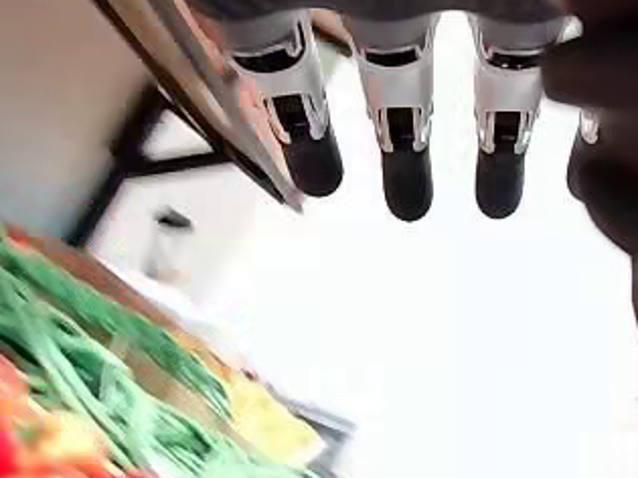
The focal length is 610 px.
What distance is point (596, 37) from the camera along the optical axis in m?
0.06

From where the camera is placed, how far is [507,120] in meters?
0.16

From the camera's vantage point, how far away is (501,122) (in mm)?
163

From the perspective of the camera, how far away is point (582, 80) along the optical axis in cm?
6.3

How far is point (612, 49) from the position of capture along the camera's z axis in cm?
5.8

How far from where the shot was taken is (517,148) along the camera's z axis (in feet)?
0.56

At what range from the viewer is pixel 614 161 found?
67 mm

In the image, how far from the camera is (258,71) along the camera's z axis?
0.15 meters

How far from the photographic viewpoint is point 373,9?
0.10m

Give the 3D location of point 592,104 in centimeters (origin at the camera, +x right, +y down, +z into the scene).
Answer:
(2.9, -1.5, 6.4)
